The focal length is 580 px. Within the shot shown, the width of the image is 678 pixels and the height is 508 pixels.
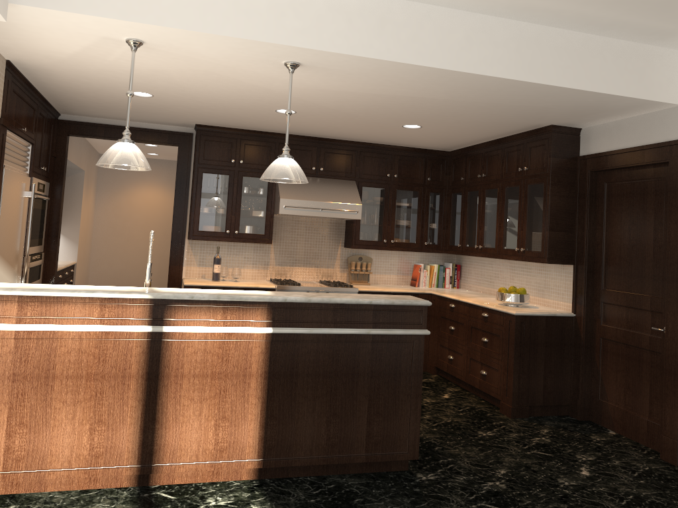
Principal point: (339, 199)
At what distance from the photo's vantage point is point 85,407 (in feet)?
10.4

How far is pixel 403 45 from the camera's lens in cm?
370

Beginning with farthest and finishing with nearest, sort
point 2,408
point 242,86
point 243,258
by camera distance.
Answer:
point 243,258, point 242,86, point 2,408

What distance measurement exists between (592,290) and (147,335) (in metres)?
3.82

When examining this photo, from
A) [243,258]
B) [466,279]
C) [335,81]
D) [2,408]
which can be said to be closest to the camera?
[2,408]

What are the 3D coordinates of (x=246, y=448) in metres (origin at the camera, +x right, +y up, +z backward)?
(-0.54, -1.46, -3.40)

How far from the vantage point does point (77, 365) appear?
125 inches

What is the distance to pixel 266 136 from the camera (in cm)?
655

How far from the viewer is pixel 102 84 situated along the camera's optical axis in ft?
15.6

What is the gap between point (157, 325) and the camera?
129 inches

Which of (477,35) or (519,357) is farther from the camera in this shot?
(519,357)

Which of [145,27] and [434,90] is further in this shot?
[434,90]

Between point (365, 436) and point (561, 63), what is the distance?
2.80m

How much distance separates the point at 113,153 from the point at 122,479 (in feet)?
6.04

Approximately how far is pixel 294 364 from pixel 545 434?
239 cm

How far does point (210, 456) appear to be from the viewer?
334 cm

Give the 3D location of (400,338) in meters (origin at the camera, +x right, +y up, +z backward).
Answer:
(0.39, -0.89, -3.69)

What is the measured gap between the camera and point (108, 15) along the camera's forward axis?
10.5 feet

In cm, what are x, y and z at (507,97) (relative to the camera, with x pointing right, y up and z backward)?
(127, 76, -441)

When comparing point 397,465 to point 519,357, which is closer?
point 397,465

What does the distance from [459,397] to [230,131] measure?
364 centimetres

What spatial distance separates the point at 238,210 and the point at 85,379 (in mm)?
3374

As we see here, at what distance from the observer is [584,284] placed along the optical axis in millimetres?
5167
